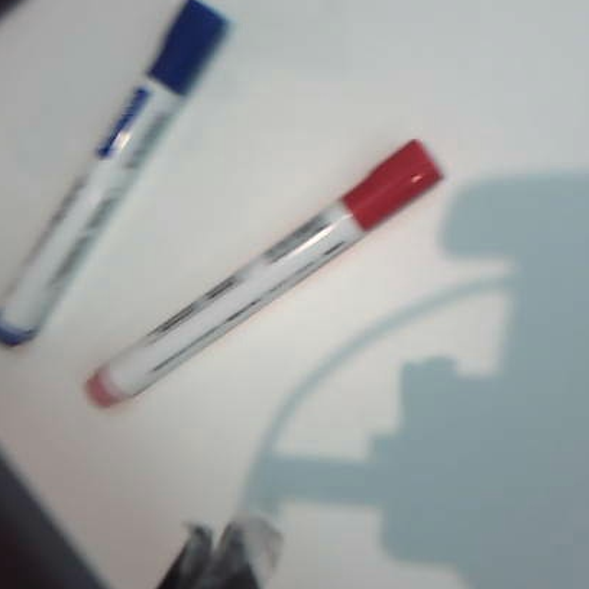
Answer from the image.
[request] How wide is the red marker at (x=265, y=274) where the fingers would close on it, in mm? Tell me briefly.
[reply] For the red marker at (x=265, y=274), the width is 16 mm.
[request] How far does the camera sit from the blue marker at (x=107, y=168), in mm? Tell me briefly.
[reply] Relative to the camera, the blue marker at (x=107, y=168) sits at a depth of 244 mm.
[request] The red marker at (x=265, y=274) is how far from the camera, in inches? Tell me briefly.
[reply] The red marker at (x=265, y=274) is at a depth of 9.3 in.
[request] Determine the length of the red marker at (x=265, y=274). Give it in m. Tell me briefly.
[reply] In real life, the red marker at (x=265, y=274) is about 0.152 m long.
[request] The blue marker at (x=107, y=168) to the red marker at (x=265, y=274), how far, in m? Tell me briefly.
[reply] Between the blue marker at (x=107, y=168) and the red marker at (x=265, y=274), the distance is 0.071 m.
